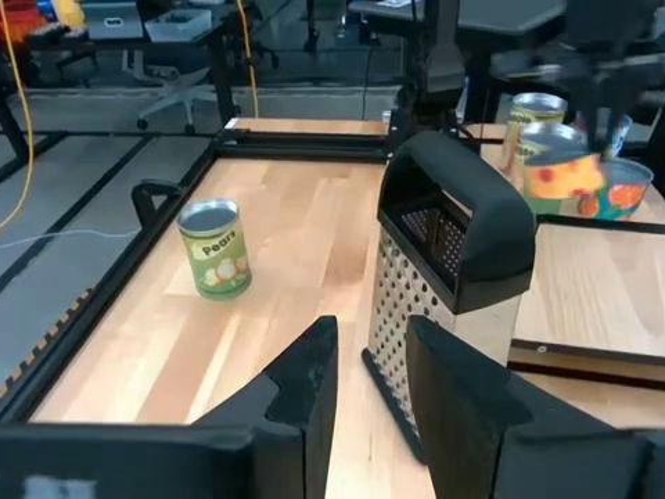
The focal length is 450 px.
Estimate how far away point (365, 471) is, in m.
0.360
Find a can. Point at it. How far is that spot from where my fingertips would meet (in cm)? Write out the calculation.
Where the fingertips would meet: at (369, 332), depth ≈ 11.0 cm
Can: at (208, 222), depth ≈ 48.1 cm
Forward = object depth − fingertip depth = 48.1 − 11.0 = 37.1 cm
Right of the fingertips ≈ -13.9 cm
Down from the fingertips ≈ -5.3 cm
Distance = √(forward² + right² + down²) = √(37.1² + (-13.9)² + (-5.3)²) = 40.0 cm
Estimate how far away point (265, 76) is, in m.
3.543
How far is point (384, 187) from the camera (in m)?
0.320
